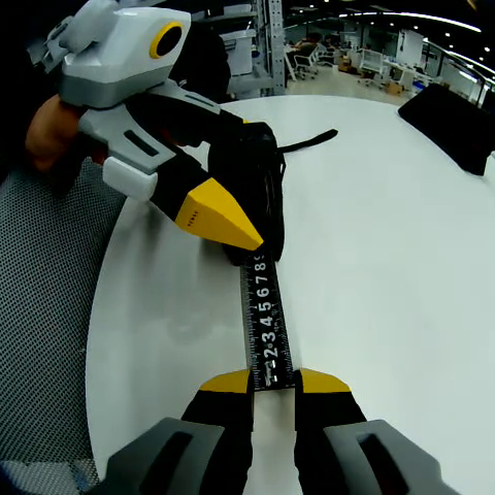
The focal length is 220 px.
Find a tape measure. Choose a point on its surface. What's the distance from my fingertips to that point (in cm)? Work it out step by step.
Where the fingertips would meet: pixel (281, 361), depth ≈ 12.5 cm
Tape measure: pixel (269, 360), depth ≈ 10.8 cm
Forward = object depth - fingertip depth = 10.8 - 12.5 = -1.7 cm
Right of the fingertips ≈ -0.7 cm
Down from the fingertips ≈ -0.9 cm
Distance = √(forward² + right² + down²) = √((-1.7)² + (-0.7)² + (-0.9)²) = 2.0 cm
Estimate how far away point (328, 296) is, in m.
0.151
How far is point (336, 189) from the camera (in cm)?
20.8
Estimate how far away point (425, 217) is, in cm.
18.8
